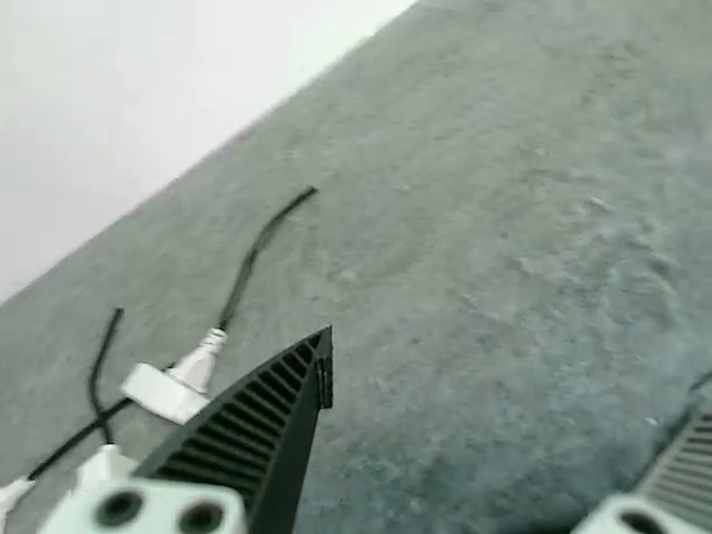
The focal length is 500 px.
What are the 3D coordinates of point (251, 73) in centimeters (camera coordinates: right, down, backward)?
(-8.9, -16.6, -43.2)

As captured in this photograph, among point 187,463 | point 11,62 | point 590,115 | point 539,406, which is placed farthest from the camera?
point 11,62

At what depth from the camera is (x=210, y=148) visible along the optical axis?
17.98 inches

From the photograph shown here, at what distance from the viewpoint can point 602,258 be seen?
0.239 m

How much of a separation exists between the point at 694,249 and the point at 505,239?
84 millimetres

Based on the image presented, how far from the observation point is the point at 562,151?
0.927 ft

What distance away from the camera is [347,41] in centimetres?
44.2

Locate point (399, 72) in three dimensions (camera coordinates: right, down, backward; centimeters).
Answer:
(3.4, -15.2, -39.2)

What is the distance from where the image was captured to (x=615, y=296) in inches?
8.92

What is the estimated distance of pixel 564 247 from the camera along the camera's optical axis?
0.823ft

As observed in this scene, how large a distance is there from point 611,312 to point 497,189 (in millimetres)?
97

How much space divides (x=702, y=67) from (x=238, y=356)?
30.8cm

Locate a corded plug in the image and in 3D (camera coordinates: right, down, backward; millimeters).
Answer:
(204,356), at (-92, 54, -304)

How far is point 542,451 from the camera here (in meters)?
0.209

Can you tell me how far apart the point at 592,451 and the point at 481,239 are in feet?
0.389

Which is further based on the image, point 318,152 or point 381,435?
point 318,152

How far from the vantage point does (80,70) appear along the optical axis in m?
0.385

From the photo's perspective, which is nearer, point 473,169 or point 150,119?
point 473,169
